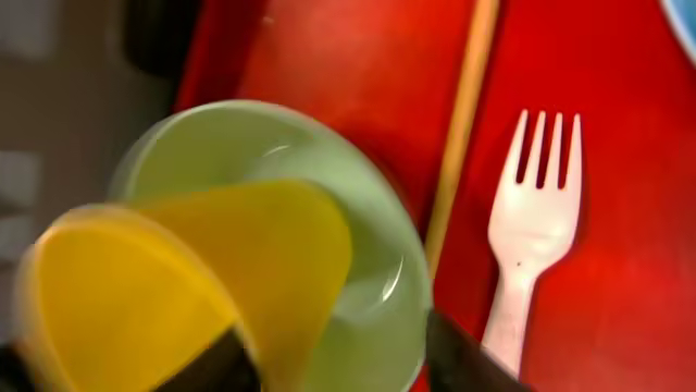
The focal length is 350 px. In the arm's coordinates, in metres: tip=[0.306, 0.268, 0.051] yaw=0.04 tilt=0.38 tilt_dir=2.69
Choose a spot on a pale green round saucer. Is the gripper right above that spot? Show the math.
Pale green round saucer: pixel (364, 278)
Where the gripper would land: (384, 257)
Offset right in the image ≈ -0.008 m
Offset up in the image ≈ -0.011 m
Image right, in the arm's axes = (cos(yaw), sin(yaw)) = (cos(0.04), sin(0.04)) = (0.999, 0.040)
Image up, in the arm's axes = (-sin(yaw), cos(yaw)) = (-0.040, 0.999)
Move = offset right · image right + offset up · image up = -0.008 · (0.999, 0.040) + (-0.011) · (-0.040, 0.999) = (-0.008, -0.011) m
New position = tip + move = (0.306, 0.268) + (-0.008, -0.011) = (0.298, 0.257) m
Distance to move = √((-0.008)² + (-0.011)²) = 0.014 m
Lined up (within 0.02 m)? 0.014 < 0.02, so yes
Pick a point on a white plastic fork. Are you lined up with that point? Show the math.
White plastic fork: pixel (531, 223)
Where the gripper would land: (384, 257)
Offset right in the image ≈ 0.050 m
Offset up in the image ≈ 0.019 m
Image right, in the arm's axes = (cos(yaw), sin(yaw)) = (cos(0.04), sin(0.04)) = (0.999, 0.040)
Image up, in the arm's axes = (-sin(yaw), cos(yaw)) = (-0.040, 0.999)
Move = offset right · image right + offset up · image up = 0.050 · (0.999, 0.040) + 0.019 · (-0.040, 0.999) = (0.049, 0.021) m
New position = tip + move = (0.306, 0.268) + (0.049, 0.021) = (0.355, 0.289) m
Distance to move = √(0.049² + 0.021²) = 0.053 m
Lined up (within 0.02 m)? 0.053 ≥ 0.02, so no
